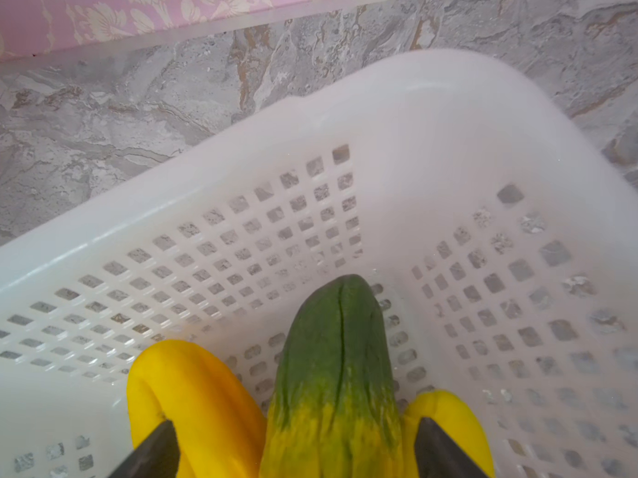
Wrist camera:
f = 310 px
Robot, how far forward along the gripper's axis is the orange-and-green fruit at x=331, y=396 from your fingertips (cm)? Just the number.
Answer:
1.6
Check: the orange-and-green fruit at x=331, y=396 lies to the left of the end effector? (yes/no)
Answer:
no
